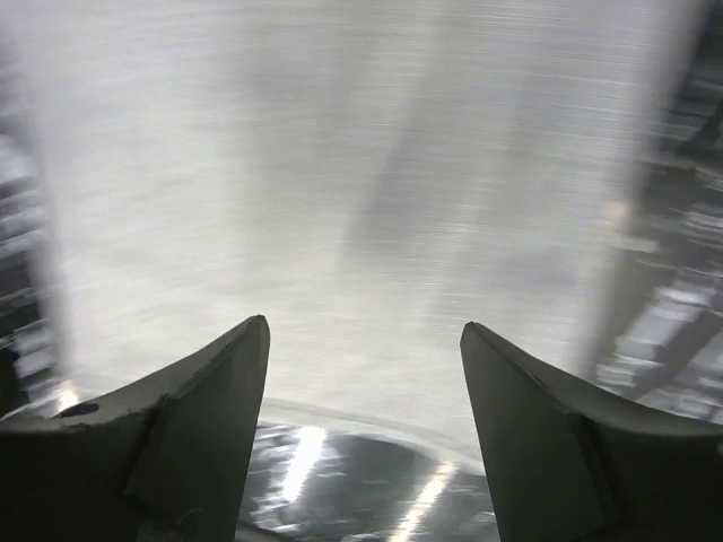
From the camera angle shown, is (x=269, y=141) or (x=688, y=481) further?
(x=269, y=141)

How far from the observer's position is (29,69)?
0.611 feet

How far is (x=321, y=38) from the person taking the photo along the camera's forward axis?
17.0 centimetres

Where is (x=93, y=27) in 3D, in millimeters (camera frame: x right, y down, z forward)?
(-110, -100, 177)

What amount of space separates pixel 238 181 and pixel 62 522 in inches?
6.20

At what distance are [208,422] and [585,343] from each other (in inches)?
7.15

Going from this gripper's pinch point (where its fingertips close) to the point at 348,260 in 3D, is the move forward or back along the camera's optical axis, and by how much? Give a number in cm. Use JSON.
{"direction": "forward", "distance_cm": 5.7}

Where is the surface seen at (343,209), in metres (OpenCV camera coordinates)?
(-0.010, -0.029, 0.196)

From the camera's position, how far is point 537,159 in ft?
0.59

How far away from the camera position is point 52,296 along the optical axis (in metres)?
0.23

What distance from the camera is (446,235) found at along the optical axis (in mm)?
197

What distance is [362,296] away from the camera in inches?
8.40

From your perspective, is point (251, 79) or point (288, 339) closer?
point (251, 79)

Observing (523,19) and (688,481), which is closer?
(688,481)

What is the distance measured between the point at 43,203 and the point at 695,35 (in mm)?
284

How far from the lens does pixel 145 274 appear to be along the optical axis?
220 millimetres

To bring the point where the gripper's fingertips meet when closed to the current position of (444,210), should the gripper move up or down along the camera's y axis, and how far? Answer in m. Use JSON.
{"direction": "up", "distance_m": 0.048}

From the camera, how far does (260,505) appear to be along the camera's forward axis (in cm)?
28.2

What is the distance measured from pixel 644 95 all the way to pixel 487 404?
0.14 metres

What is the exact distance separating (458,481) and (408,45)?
22.9 centimetres

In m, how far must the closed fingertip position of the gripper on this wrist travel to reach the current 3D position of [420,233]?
0.07

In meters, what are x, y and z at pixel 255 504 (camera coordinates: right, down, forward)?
(-0.071, 0.147, 0.282)

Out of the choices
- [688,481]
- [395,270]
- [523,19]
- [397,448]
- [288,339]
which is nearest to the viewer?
[688,481]

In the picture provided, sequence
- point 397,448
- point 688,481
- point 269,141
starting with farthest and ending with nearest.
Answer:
point 397,448
point 269,141
point 688,481

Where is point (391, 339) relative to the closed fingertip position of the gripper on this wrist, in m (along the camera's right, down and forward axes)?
(0.014, 0.012, 0.072)

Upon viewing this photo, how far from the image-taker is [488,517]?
10.45 inches

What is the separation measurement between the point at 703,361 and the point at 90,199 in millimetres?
302
